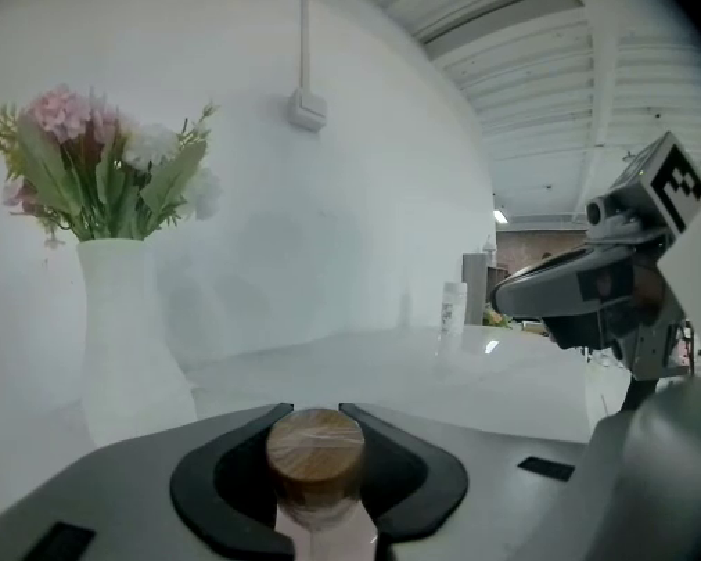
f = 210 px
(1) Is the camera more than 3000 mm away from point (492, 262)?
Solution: No
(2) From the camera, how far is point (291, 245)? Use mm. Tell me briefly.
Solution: In camera coordinates, point (291, 245) has a depth of 456 mm.
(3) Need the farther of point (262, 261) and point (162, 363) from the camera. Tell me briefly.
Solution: Between point (262, 261) and point (162, 363), the more distant from the lens is point (262, 261).
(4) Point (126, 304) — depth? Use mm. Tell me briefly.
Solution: From the lens, point (126, 304) is about 103 mm away.
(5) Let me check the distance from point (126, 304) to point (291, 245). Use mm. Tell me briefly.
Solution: Going straight from point (126, 304) to point (291, 245) covers 367 mm.
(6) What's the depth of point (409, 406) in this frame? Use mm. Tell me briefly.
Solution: The z-distance from the camera to point (409, 406) is 242 mm.
